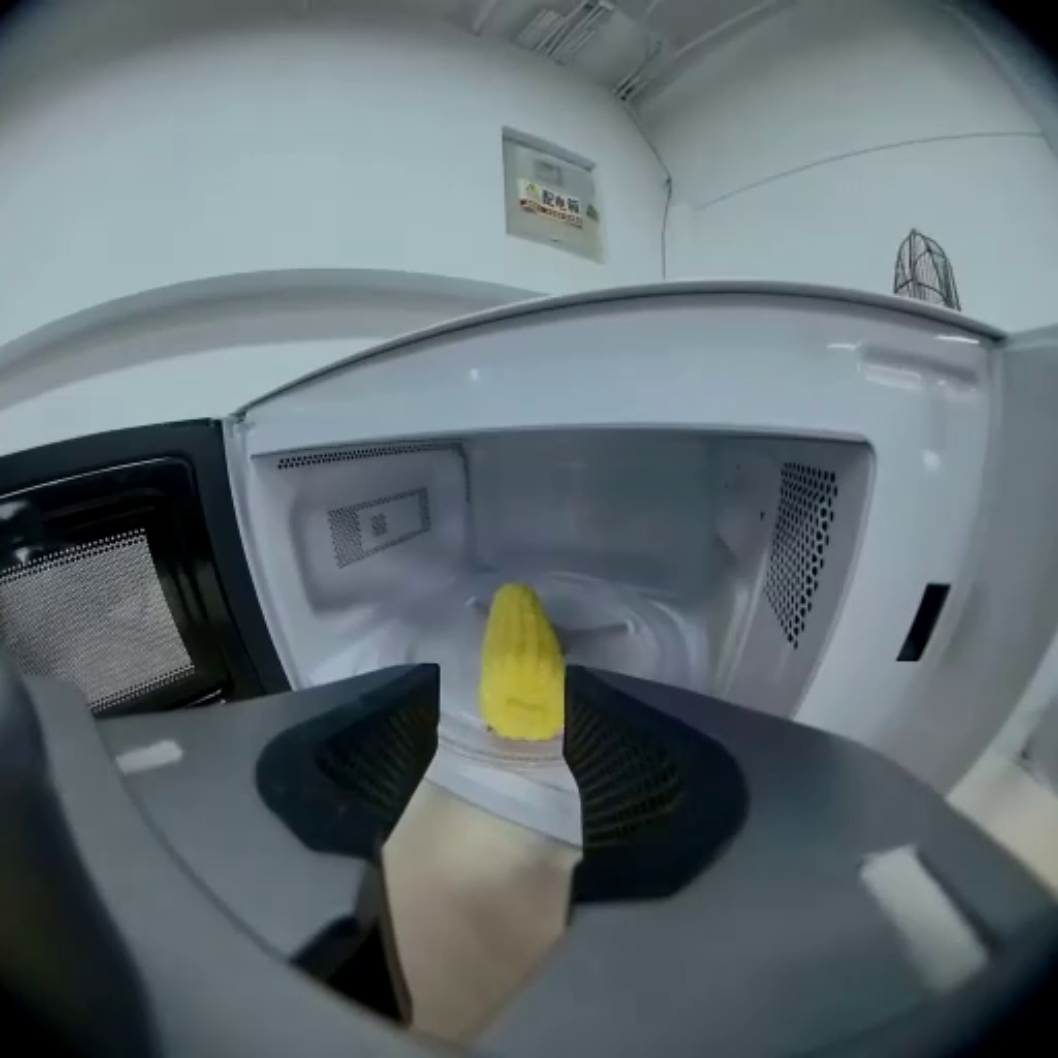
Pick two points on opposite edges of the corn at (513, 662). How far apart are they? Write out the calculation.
Physical size: about 4.6 cm
Edge pixels: (480, 662), (563, 662)
Apparent size = 563 - 480 = 83 px
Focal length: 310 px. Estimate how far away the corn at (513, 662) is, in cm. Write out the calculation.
Distance = focal length * physical size / apparent size = 310 * 4.6 / 83 = 17.2 cm
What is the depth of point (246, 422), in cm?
16.4
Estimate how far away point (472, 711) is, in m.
0.188
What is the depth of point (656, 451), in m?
0.304
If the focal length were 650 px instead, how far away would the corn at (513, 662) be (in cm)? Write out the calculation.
Distance = focal length * physical size / apparent size = 650 * 4.6 / 83 = 36.0 cm
